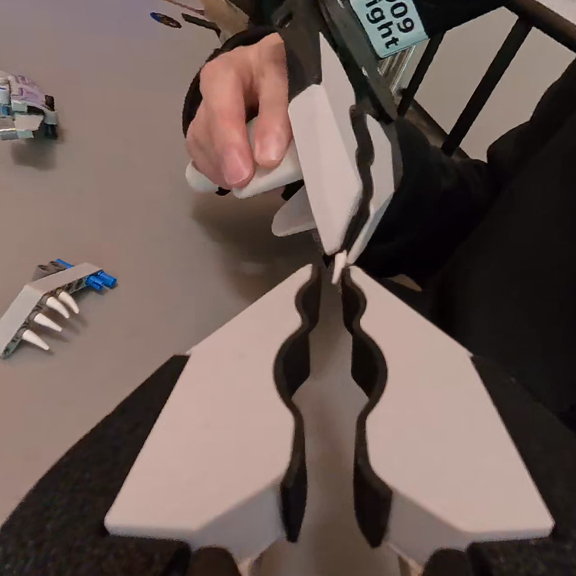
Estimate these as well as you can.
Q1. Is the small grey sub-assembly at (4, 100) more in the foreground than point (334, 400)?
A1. no

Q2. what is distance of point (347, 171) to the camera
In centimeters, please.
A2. 16.2 centimeters

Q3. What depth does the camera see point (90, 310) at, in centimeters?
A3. 22.6 centimeters

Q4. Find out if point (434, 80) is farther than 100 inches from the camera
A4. yes

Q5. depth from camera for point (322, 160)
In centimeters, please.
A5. 16.2 centimeters

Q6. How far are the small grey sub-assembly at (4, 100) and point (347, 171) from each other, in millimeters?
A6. 240 millimeters

